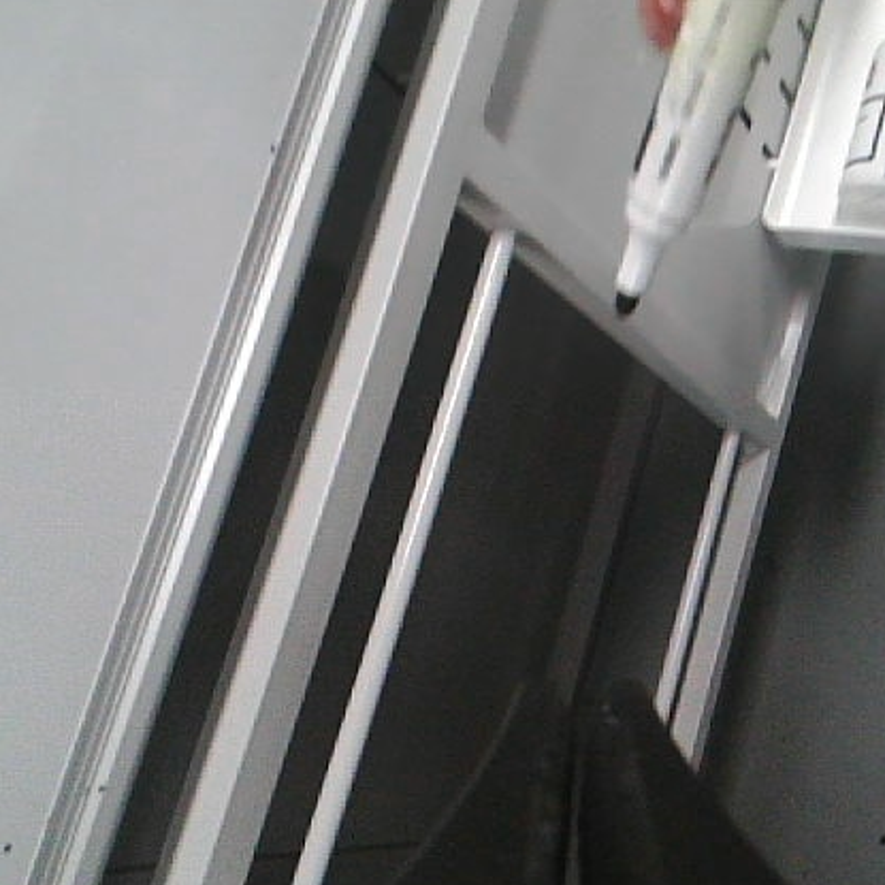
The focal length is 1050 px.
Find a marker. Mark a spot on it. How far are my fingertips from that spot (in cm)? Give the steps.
Where the fingertips would meet: pixel (575, 757), depth ≈ 11.6 cm
Marker: pixel (713, 47), depth ≈ 16.8 cm
Forward = object depth - fingertip depth = 16.8 - 11.6 = 5.2 cm
Right of the fingertips ≈ 2.2 cm
Down from the fingertips ≈ -9.8 cm
Total distance = sqrt(forward^2 + right^2 + down^2) = sqrt(5.2^2 + 2.2^2 + (-9.8)^2) = 11.3 cm
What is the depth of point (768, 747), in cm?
100.4
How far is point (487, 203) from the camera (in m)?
0.377
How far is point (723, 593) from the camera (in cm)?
62.7
